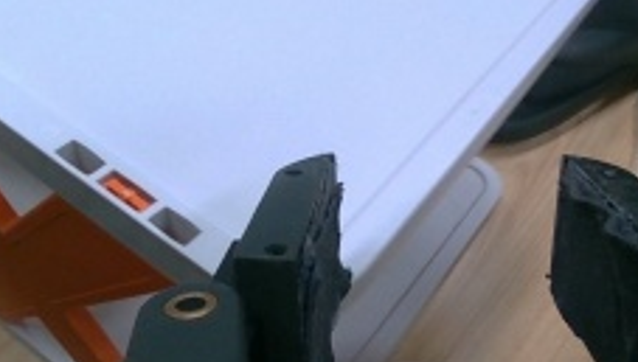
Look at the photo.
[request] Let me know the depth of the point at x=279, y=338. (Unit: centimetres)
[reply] 7.7 centimetres.
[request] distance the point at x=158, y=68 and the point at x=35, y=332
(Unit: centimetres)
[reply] 16.7 centimetres.
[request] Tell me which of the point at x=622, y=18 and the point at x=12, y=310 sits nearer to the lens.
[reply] The point at x=12, y=310.
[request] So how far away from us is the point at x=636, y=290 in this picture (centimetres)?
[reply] 7.3 centimetres.
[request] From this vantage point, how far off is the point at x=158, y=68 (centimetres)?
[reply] 16.2 centimetres.
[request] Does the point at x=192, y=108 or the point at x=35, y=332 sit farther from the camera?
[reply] The point at x=35, y=332.
